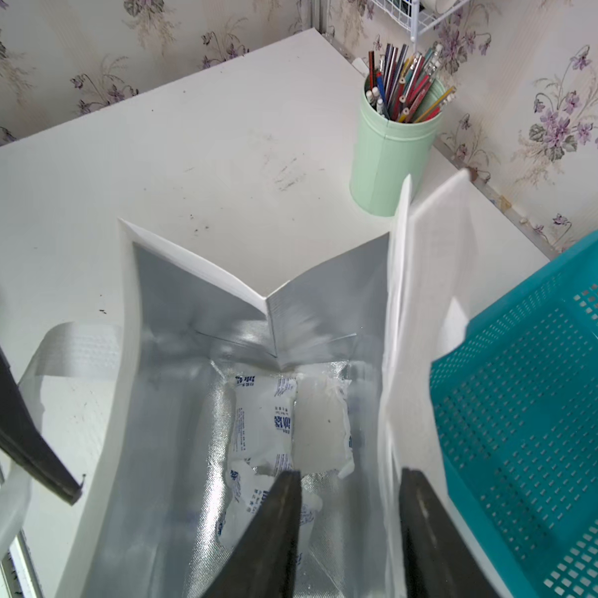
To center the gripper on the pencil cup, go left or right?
right
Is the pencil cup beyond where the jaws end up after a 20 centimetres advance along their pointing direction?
Yes
